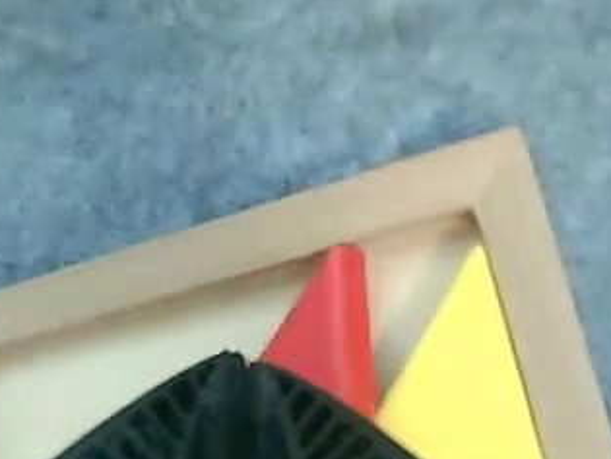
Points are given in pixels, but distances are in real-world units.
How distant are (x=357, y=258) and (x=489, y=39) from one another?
0.041 m

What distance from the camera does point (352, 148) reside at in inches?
5.78

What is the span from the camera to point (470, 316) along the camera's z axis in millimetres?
134

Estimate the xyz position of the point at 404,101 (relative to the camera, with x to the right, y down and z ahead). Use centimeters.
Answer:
(1.6, -2.1, 14.4)

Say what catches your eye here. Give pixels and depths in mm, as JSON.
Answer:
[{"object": "yellow triangle", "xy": [476, 411], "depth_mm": 134}, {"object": "red triangle", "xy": [326, 320], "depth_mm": 136}, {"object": "tray", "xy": [534, 235], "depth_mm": 131}]

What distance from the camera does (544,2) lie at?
0.450 feet

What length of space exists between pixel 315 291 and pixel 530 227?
0.114ft

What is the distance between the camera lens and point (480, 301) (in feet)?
0.438

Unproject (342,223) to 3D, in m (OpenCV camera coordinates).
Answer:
(0.006, -0.001, 0.140)

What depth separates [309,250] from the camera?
142 mm

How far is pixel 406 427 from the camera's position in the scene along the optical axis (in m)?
0.137

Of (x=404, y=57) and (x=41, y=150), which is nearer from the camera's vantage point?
(x=404, y=57)

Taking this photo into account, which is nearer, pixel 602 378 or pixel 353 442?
pixel 353 442

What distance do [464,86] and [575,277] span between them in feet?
0.115

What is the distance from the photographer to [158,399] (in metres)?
0.112

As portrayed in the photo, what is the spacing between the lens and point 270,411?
0.375 feet

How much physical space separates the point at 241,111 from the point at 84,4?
39mm

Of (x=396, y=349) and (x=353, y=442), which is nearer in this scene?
(x=353, y=442)
